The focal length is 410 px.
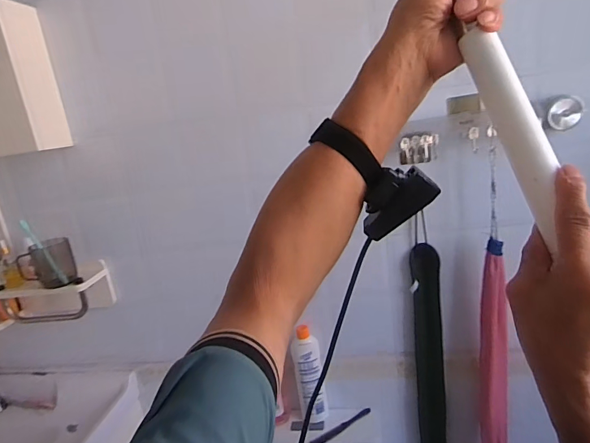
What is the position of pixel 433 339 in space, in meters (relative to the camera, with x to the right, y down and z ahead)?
(0.315, 0.268, 0.923)

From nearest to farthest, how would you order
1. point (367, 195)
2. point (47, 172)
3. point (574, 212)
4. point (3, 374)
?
point (574, 212), point (367, 195), point (47, 172), point (3, 374)

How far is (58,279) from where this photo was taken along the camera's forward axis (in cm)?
91.4

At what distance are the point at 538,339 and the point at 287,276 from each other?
0.611 ft

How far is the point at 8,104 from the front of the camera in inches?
32.20

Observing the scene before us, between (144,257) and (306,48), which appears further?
(144,257)

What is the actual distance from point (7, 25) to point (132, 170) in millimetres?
358

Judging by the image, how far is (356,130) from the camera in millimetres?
339

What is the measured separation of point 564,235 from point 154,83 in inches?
32.91

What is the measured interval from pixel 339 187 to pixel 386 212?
5.0 centimetres

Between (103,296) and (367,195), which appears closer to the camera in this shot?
(367,195)

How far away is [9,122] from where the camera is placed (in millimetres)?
827

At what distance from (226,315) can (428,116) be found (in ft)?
2.185

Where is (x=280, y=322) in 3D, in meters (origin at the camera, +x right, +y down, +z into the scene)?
(-0.011, 0.076, 0.305)

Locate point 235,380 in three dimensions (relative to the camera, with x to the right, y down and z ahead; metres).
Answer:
(-0.037, 0.099, 0.253)

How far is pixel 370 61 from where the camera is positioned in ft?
1.148

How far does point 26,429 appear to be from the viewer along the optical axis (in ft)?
3.495

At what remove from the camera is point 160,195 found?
968mm

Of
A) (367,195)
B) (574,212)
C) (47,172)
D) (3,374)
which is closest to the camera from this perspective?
(574,212)

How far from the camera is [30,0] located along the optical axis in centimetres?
85.2

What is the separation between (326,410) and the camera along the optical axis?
992 millimetres

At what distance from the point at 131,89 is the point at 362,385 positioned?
0.885 meters

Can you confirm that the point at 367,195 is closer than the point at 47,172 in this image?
Yes
